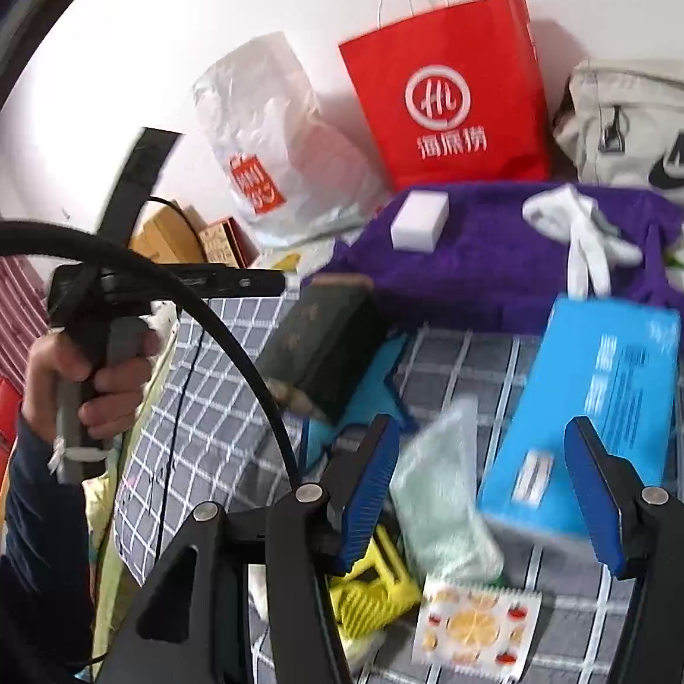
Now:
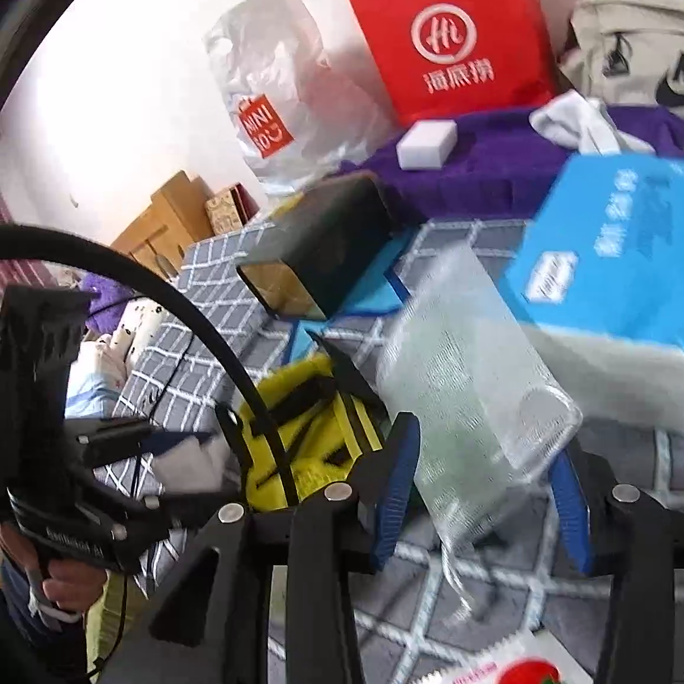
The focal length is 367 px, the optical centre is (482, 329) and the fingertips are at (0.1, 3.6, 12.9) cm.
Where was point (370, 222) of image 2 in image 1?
[367, 329]
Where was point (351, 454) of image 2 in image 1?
[379, 575]
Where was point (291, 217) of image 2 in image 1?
[293, 324]
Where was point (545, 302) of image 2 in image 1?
[524, 504]
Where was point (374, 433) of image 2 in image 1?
[400, 561]
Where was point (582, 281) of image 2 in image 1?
[554, 482]
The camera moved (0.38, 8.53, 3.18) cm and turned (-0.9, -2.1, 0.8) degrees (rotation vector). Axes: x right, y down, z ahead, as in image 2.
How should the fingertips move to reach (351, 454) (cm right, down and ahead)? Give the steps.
Match in image 1: (379, 575)
Lens distortion: too large to triangulate
Depth by eye: about 14.3 cm
Right of the camera: about -5.6 cm
Down from the camera: about 5.3 cm
Offset = (right, down, depth) - fingertips = (-5.6, 5.3, 14.3) - (0.1, 3.6, 12.9) = (-5.7, 1.7, 1.4) cm
If I closed now, would that point be between the fingertips? no
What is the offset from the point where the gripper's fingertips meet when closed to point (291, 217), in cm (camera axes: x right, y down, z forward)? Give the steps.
Match in image 1: (293, 324)
Lens distortion: too large to triangulate
Depth by eye: about 26.0 cm
Right of the camera: about -15.5 cm
Down from the camera: about -9.1 cm
Offset = (right, down, depth) - fingertips = (-15.5, -9.1, 26.0) - (0.1, 3.6, 12.9) = (-15.6, -12.7, 13.1) cm
If I closed now, would that point be between the fingertips? no
